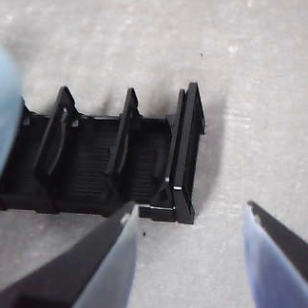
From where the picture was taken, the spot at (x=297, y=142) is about 0.44 m away.
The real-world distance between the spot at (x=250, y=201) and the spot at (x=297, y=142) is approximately 0.08 m.
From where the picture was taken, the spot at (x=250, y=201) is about 0.42 m away.
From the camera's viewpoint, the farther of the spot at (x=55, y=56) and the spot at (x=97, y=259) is the spot at (x=55, y=56).
